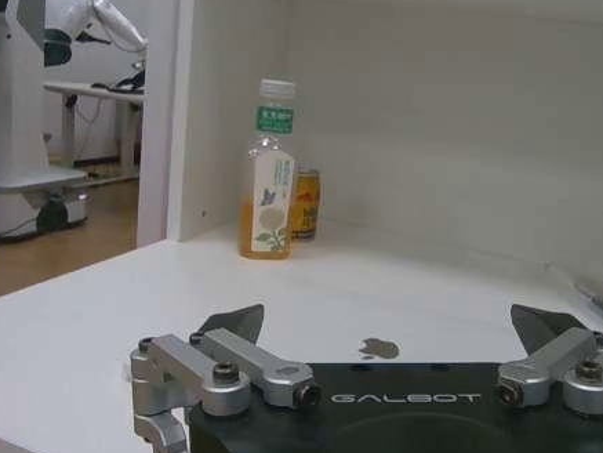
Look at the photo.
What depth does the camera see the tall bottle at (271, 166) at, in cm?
60 centimeters.
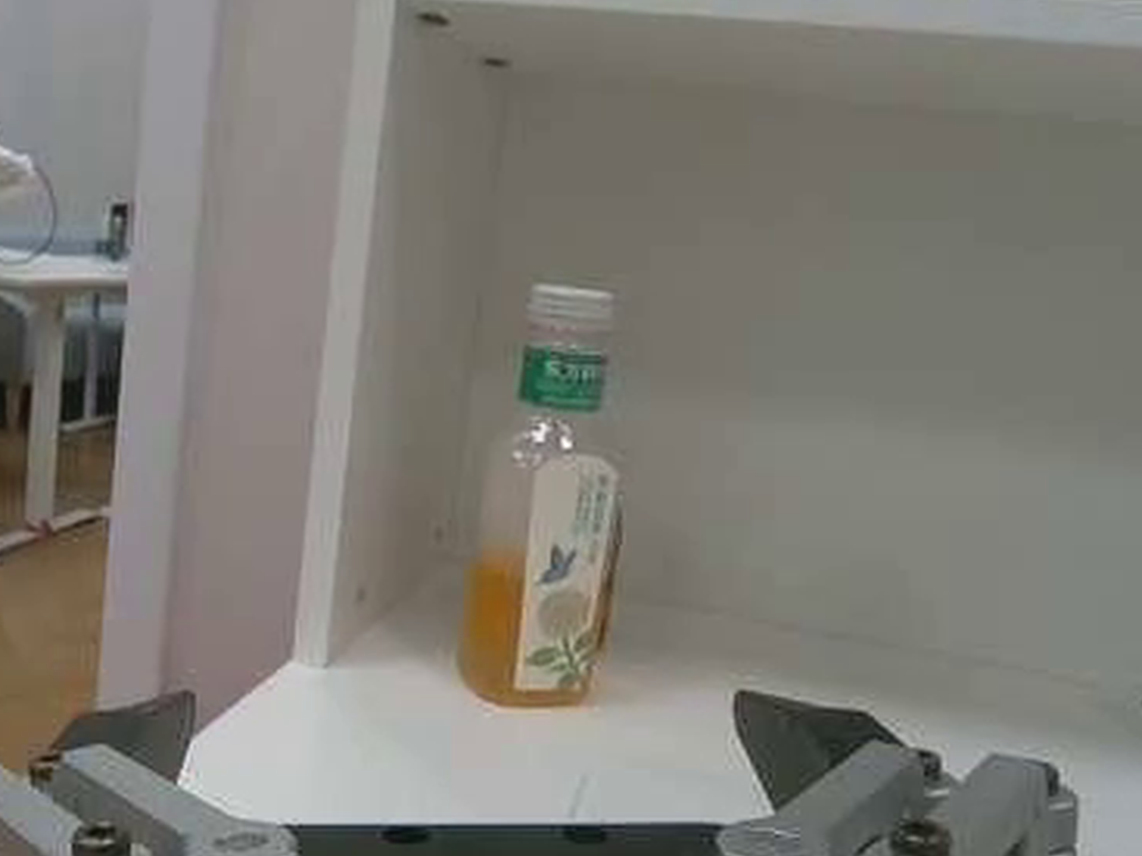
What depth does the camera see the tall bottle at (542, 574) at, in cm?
58 centimeters.
